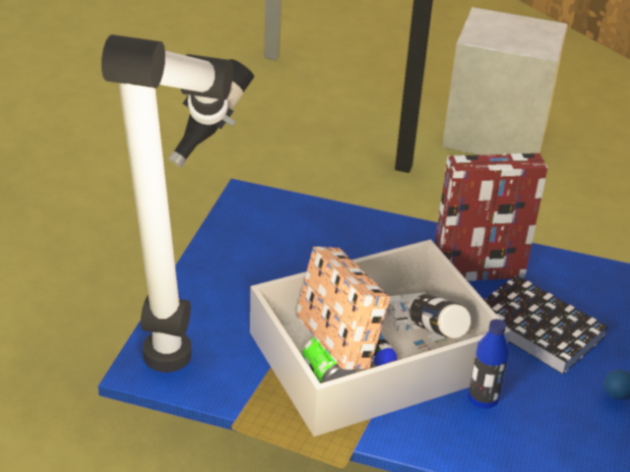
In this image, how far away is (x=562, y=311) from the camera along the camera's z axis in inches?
90.56

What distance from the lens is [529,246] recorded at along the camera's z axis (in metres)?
2.38

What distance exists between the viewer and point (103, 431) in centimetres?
288.5

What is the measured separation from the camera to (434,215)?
3695mm

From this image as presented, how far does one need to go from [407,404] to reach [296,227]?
1.910 ft

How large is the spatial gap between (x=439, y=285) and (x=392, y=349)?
214mm

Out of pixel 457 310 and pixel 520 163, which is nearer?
pixel 457 310

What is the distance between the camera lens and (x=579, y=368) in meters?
2.22

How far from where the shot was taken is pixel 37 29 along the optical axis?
457.2 centimetres

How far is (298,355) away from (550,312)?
1.889 feet

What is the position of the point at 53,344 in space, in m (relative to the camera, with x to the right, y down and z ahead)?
(-0.723, 0.301, 3.127)

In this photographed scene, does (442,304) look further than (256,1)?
No

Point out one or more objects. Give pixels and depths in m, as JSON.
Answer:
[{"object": "box", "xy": [342, 308], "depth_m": 2.042}, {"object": "bottle", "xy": [489, 366], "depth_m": 2.050}]

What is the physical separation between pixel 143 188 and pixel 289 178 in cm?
199.9

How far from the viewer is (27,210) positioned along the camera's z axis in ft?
11.83

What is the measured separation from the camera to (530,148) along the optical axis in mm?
3921

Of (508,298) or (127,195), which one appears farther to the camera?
(127,195)

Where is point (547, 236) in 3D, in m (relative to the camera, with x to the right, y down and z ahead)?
(0.749, 0.002, 3.637)
